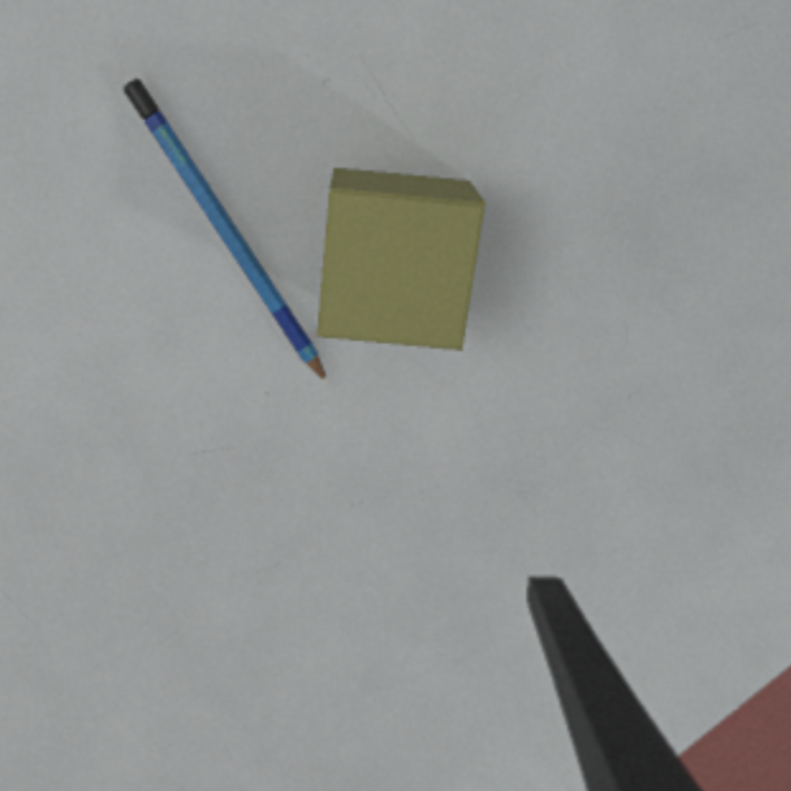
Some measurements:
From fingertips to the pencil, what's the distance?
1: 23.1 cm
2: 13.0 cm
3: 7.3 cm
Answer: 1: 23.1 cm
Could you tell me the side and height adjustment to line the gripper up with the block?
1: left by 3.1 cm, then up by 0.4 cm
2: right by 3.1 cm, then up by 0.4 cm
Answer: 2: right by 3.1 cm, then up by 0.4 cm
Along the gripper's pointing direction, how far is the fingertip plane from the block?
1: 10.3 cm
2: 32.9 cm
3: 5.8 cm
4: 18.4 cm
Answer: 4: 18.4 cm
